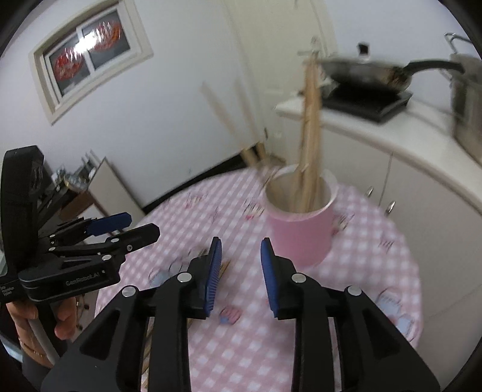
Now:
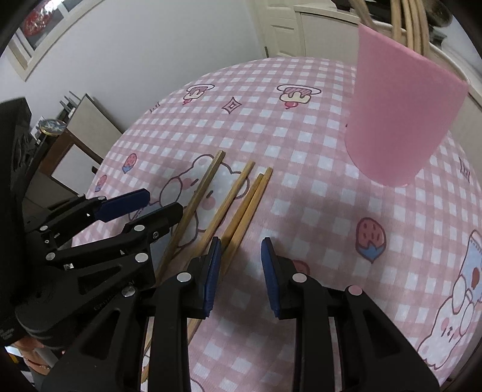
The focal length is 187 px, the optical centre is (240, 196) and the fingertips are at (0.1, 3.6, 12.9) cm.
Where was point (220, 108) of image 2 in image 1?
[208, 216]
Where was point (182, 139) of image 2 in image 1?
[184, 235]
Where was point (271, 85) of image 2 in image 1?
[242, 200]
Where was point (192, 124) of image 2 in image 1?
[190, 226]
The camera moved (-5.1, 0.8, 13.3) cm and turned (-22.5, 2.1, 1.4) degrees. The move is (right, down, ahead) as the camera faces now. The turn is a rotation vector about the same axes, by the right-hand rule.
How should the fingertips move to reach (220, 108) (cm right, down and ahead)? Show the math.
Same point in image 1: (208, 216)
Lens distortion: too large to triangulate
Estimated depth ~ 20.7 cm
Right of the camera ~ -2.3 cm
Down from the camera ~ -10.7 cm
From the fingertips = (right, down, depth) - fingertips = (-2.3, -10.7, 20.7) - (0.1, 3.6, 12.9) = (-2.4, -14.3, 7.8) cm
Between the fingers? no
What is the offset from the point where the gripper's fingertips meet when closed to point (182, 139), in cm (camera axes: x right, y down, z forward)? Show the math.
Same point in image 1: (184, 235)
Lens distortion: too large to triangulate
Estimated depth ~ 20.0 cm
Right of the camera ~ -6.6 cm
Down from the camera ~ -6.5 cm
From the fingertips = (right, down, depth) - fingertips = (-6.6, -6.5, 20.0) - (0.1, 3.6, 12.9) = (-6.7, -10.1, 7.1) cm
Between the fingers? no
